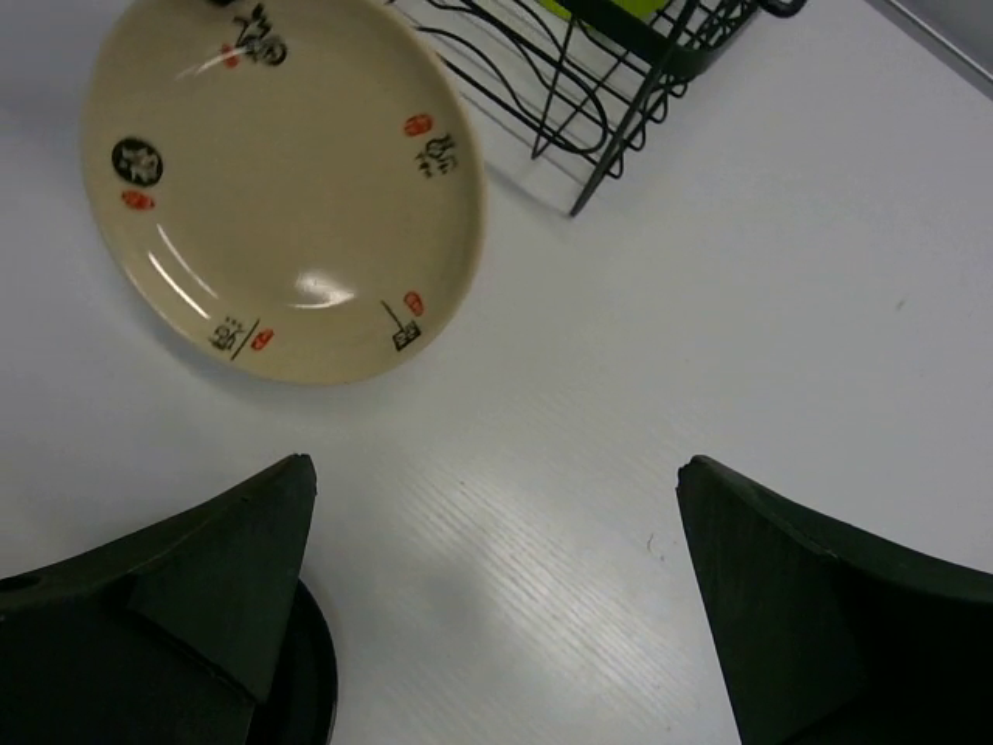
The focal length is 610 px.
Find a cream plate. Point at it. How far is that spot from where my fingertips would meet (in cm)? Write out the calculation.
Where the fingertips would meet: at (496, 469), depth ~ 14.9 cm
Cream plate: at (284, 166), depth ~ 23.8 cm
Forward = object depth - fingertip depth = 23.8 - 14.9 = 8.9 cm
Right of the fingertips ~ -8.5 cm
Down from the fingertips ~ -10.5 cm
Straight-line distance = sqrt(forward**2 + right**2 + down**2) = sqrt(8.9**2 + (-8.5)**2 + (-10.5)**2) = 16.2 cm
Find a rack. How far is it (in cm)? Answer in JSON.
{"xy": [577, 86], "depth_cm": 40.8}
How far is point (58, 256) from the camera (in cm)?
32.2
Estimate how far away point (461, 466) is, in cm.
33.1
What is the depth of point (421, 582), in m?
0.311
